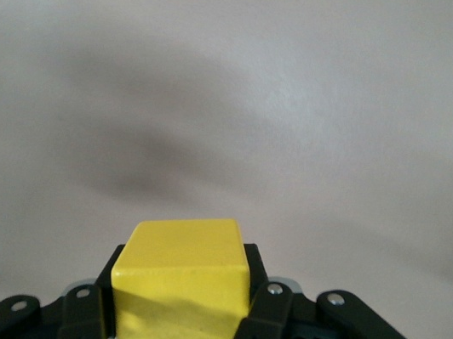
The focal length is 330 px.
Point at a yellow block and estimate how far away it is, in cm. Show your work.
Pixel: (182, 275)
Opposite edges: (111, 280), (249, 280)
Size in pixels = 249 - 111 = 138 px
True size ≈ 4.9 cm
Distance = focal length × true size / size in pixels = 330 × 4.9 / 138 = 11.7 cm
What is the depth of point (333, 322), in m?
0.097
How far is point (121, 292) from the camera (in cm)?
11.8
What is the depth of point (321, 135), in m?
0.294
